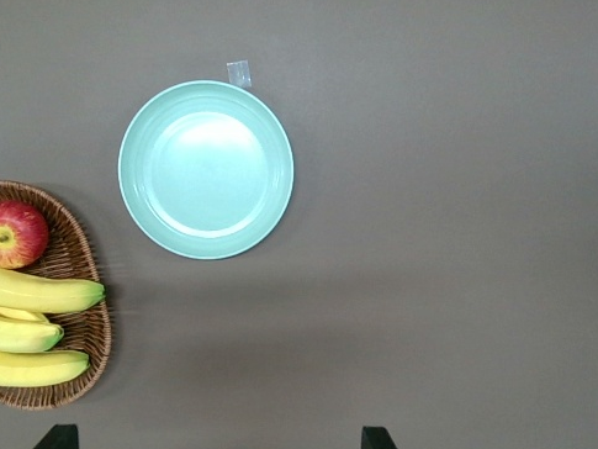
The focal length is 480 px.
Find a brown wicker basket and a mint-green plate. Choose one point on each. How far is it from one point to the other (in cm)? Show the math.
Brown wicker basket: at (86, 326), depth: about 57.9 cm
Mint-green plate: at (206, 169), depth: about 55.0 cm
Offset across the image: about 23.7 cm
Depth offset = 57.9 - 55.0 = 2.9 cm
Distance = sqrt(offset across the image^2 + depth offset^2) = sqrt(23.7^2 + 2.9^2) = 23.9 cm
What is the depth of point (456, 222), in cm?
56.1
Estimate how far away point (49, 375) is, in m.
0.557
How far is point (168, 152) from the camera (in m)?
0.547
